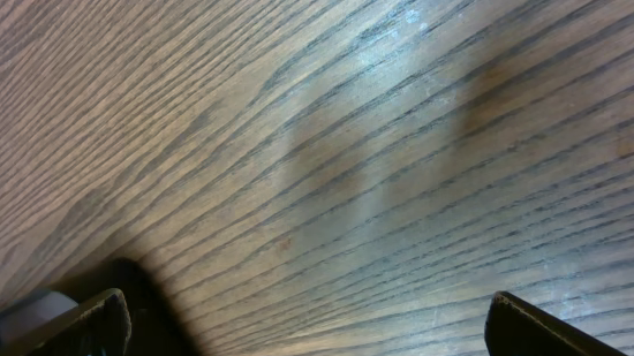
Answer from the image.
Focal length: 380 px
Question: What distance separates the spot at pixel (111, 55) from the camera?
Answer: 0.176 m.

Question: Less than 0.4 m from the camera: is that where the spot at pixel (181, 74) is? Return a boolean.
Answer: True

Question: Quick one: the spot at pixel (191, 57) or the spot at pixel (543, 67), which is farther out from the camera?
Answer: The spot at pixel (191, 57).

